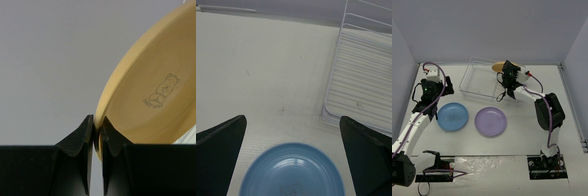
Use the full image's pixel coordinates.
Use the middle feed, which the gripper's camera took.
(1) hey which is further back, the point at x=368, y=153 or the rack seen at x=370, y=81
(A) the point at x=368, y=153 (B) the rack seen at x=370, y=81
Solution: B
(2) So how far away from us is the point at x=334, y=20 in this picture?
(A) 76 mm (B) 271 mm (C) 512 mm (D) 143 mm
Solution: C
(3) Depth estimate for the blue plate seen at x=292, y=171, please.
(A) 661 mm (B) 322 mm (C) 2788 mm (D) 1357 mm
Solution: B
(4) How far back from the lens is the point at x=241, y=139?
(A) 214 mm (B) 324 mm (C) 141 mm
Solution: C
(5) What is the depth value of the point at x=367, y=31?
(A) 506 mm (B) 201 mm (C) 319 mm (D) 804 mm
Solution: A
